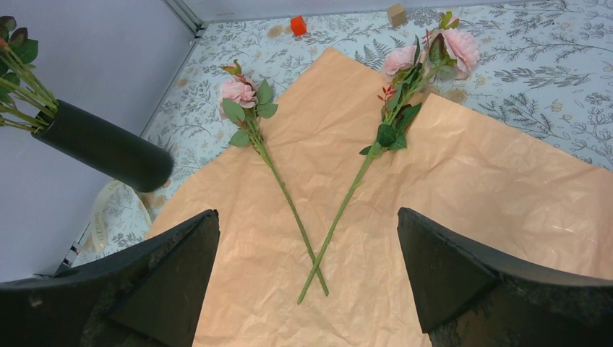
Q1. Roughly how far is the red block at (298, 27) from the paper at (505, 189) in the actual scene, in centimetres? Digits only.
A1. 49.1

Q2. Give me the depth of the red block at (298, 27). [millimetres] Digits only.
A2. 634

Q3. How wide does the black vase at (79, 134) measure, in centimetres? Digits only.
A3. 8.1

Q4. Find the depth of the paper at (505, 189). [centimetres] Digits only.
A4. 35.1

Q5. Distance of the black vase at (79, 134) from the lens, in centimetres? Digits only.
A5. 49.1

